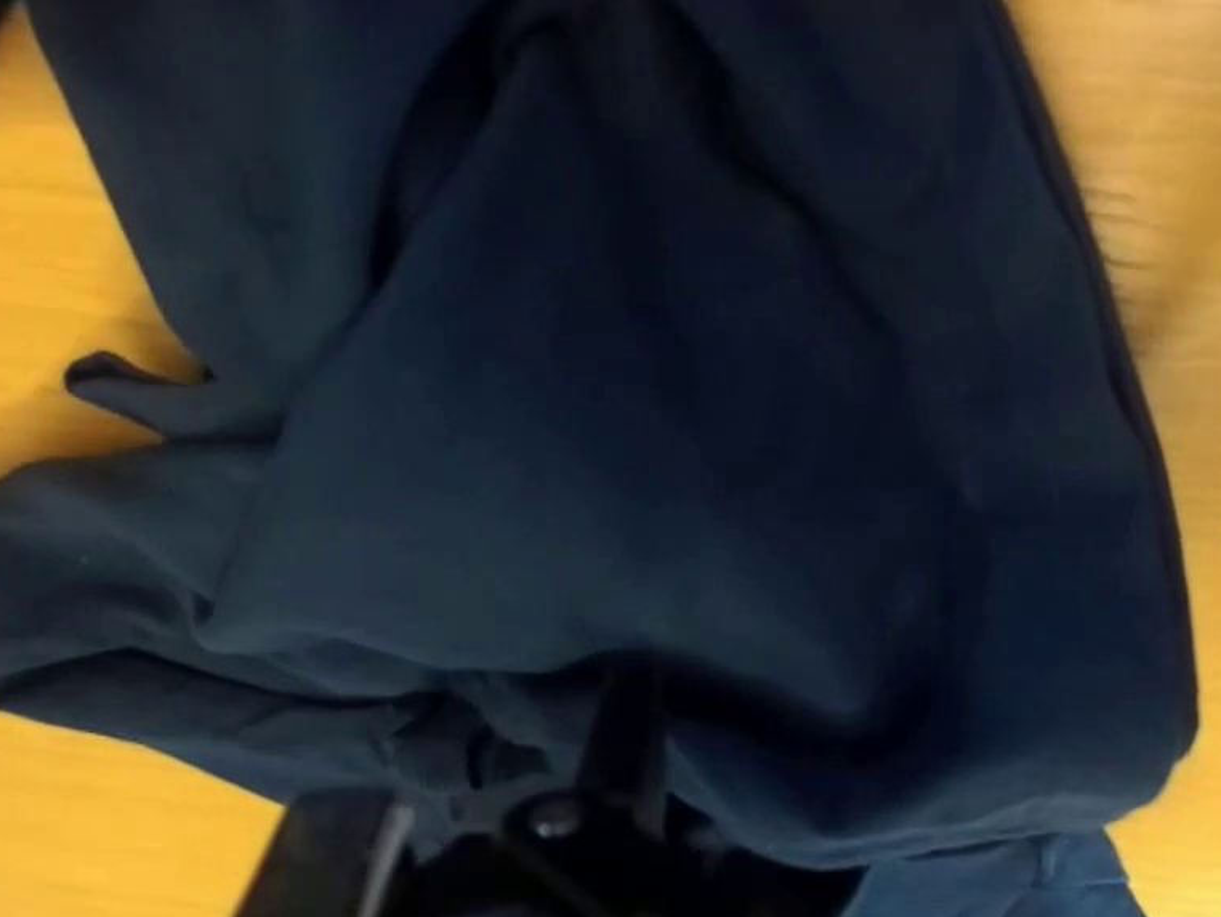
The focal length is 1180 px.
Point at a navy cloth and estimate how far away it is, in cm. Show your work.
Position in the image: (624, 270)
Opposite edges: (163, 308), (1175, 531)
Apparent size = sqrt((1175 - 163)^2 + (531 - 308)^2) = 1036 px
Physical size: about 16.6 cm
Depth = focal length * physical size / apparent size = 1180 * 16.6 / 1036 = 18.9 cm
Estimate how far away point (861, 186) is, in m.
0.18
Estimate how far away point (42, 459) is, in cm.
23.8
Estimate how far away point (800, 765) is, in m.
0.20
